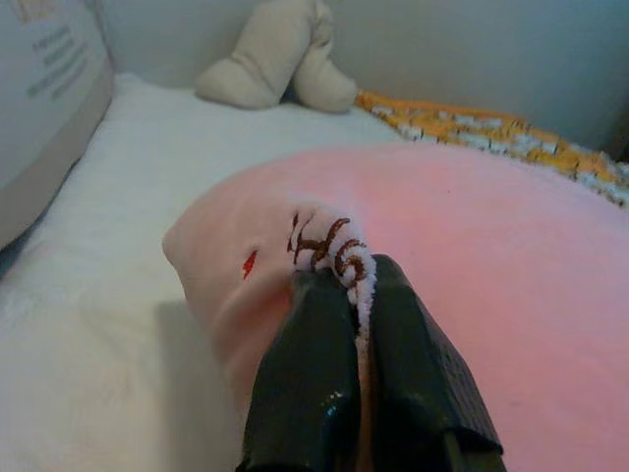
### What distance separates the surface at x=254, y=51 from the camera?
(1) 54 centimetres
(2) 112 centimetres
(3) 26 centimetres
(2) 112 centimetres

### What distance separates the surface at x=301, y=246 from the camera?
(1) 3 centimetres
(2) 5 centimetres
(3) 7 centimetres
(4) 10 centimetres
(4) 10 centimetres

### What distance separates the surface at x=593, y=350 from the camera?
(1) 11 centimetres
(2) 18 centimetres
(1) 11 centimetres

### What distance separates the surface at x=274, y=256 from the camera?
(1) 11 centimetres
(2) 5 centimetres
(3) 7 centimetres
(1) 11 centimetres

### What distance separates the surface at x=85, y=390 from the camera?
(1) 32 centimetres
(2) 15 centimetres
(1) 32 centimetres

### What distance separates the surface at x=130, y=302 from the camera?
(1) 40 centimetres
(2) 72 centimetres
(1) 40 centimetres

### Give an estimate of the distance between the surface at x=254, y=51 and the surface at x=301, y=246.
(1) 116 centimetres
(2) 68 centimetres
(1) 116 centimetres

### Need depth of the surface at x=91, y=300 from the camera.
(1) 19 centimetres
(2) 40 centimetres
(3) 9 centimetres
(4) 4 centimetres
(2) 40 centimetres

